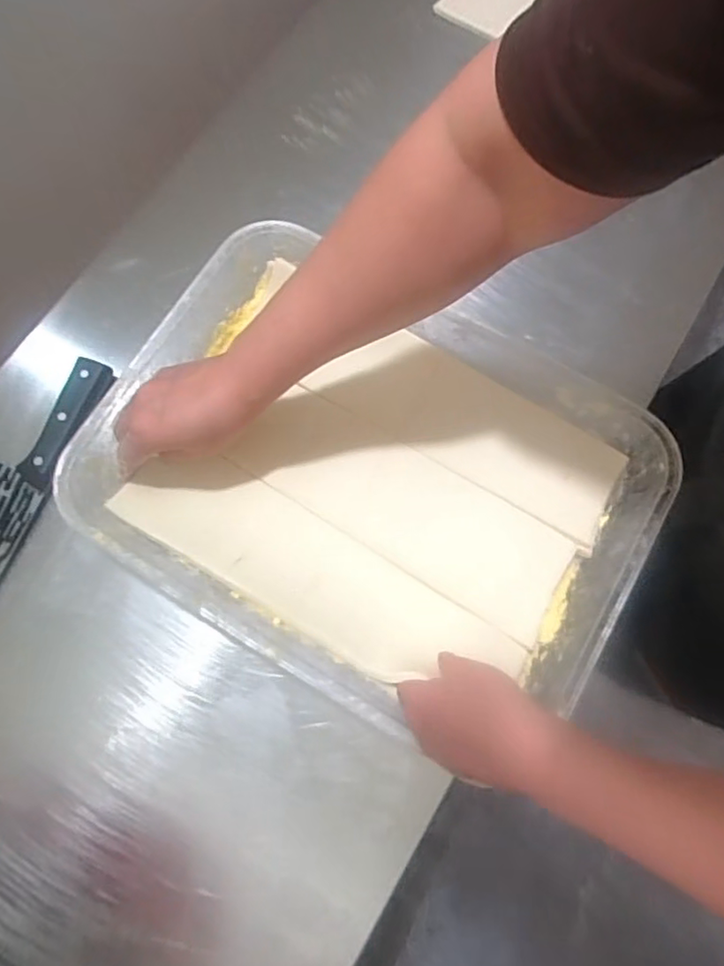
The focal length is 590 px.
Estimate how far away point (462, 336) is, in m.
0.417
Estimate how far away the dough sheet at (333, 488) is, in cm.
45.5
